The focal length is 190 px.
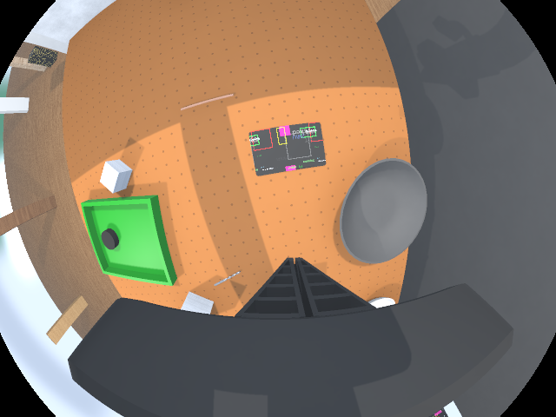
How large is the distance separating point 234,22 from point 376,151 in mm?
260

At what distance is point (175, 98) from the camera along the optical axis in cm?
18.6

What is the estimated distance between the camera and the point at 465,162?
0.30m

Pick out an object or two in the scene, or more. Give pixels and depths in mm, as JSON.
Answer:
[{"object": "cube", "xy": [115, 175], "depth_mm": 178}, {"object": "bowl", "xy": [383, 211], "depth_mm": 243}, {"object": "tray", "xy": [131, 237], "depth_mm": 233}, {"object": "card", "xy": [287, 148], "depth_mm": 214}, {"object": "cap", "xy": [109, 239], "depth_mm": 219}]

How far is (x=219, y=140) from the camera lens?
0.21 meters

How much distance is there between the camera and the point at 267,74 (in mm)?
186

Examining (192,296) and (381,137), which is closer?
(381,137)

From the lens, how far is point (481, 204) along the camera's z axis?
0.27 m

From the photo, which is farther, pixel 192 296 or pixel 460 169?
pixel 460 169

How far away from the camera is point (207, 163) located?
0.21 metres

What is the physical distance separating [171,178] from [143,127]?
84mm

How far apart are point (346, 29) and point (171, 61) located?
9.45 inches

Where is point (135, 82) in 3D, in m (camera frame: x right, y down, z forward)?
(-0.198, -0.175, 0.170)

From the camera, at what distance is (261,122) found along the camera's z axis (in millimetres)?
204

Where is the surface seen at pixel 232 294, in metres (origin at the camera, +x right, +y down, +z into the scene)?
(-0.072, 0.136, 0.274)

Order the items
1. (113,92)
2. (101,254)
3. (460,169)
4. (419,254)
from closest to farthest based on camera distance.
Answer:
(113,92)
(101,254)
(460,169)
(419,254)

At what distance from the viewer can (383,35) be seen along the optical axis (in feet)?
1.27

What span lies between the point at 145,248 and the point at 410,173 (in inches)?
15.60
